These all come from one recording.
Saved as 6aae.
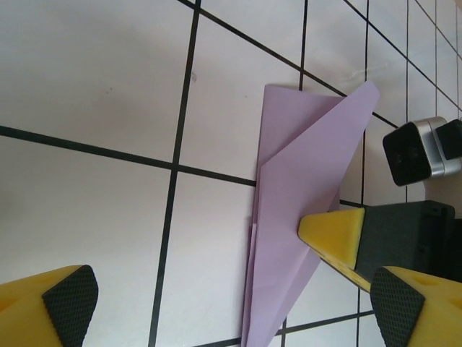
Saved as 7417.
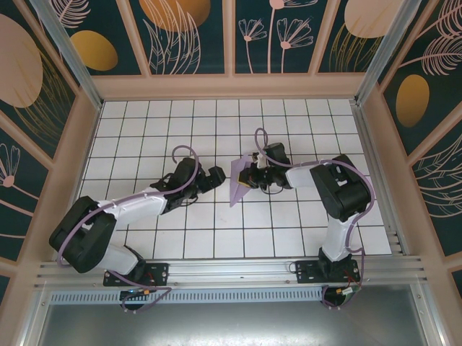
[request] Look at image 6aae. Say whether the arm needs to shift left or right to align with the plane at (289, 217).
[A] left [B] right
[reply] [B] right
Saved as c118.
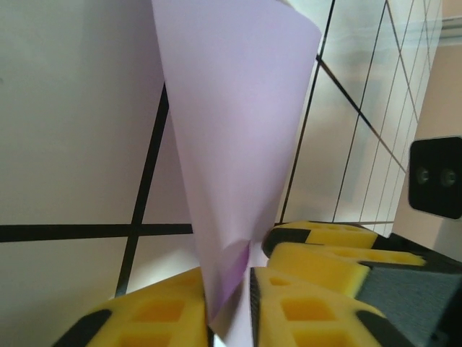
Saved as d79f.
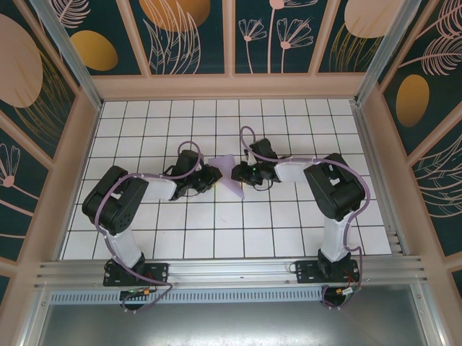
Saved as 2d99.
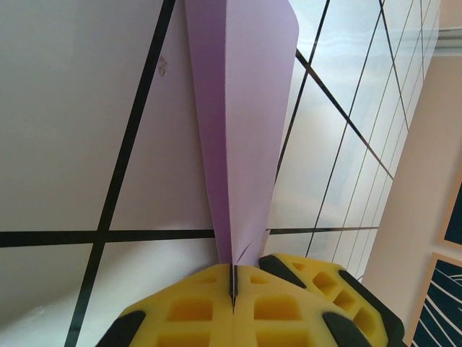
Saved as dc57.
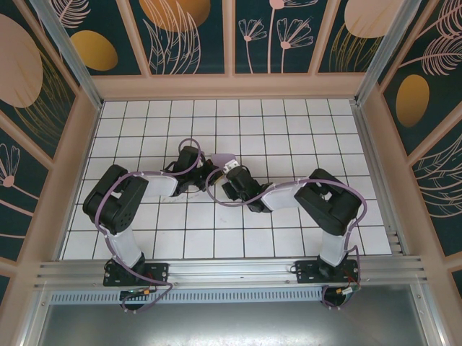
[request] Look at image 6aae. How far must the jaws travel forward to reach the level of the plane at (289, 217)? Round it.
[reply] 4 inches
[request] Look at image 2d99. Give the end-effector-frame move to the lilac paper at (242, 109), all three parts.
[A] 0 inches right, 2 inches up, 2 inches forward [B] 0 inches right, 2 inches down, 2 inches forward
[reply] [A] 0 inches right, 2 inches up, 2 inches forward
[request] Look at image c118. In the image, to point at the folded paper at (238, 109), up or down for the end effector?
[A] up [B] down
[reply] [A] up
